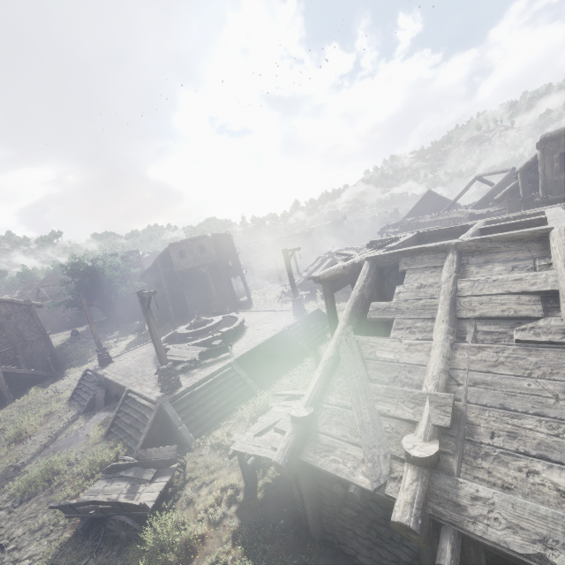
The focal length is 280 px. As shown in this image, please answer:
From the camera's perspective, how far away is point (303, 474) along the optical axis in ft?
20.9

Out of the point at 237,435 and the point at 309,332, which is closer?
the point at 237,435

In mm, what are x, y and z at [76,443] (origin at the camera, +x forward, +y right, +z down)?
(13477, -9834, 7686)

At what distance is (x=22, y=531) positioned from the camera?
9.05m

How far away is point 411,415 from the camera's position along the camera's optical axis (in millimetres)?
5090

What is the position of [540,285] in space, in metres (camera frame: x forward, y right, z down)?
(5.55, 5.07, 0.06)

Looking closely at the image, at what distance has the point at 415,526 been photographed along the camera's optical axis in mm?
3945

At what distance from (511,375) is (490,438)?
116 cm

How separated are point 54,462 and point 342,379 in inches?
515

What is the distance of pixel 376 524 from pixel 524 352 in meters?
4.29

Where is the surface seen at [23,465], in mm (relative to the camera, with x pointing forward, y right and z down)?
(12734, -11680, 8257)

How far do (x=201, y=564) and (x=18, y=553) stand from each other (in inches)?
242

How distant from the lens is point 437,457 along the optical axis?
14.5 ft

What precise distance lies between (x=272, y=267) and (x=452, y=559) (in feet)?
214

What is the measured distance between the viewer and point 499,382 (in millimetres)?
4812

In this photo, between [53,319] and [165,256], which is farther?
[53,319]

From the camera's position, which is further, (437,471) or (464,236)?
(464,236)

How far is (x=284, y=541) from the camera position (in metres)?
6.75

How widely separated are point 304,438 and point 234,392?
8.32 meters

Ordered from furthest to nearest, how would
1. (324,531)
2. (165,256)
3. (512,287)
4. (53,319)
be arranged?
(53,319) → (165,256) → (324,531) → (512,287)

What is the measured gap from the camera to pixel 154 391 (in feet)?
44.0

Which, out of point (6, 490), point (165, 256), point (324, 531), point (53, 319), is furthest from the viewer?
point (53, 319)

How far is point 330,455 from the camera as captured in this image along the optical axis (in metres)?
5.41
